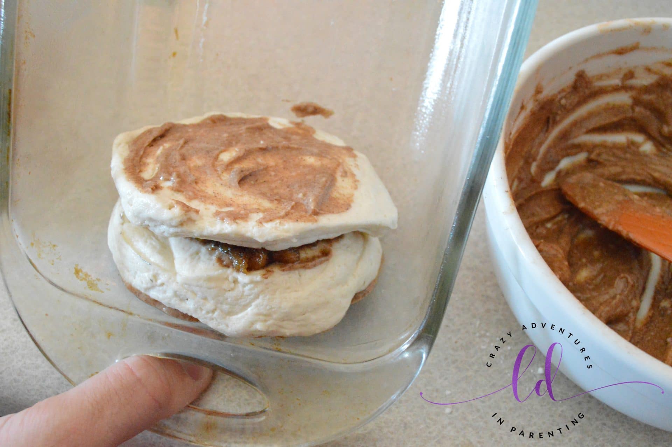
**Would you mind estimating how wide the stacked dough layer seen at (251, 212) is in cm?**
8.5

**Could you tell me how long the biscuit dough round seen at (254, 225) is in the real world in cm?**
8.7

**What distance separates the biscuit dough round seen at (254, 225) from the camera in cm?**
19.2

**Please tell me the depth of the stacked dough layer seen at (251, 212) as seen from the camera. Report lengths in cm.**
19.8

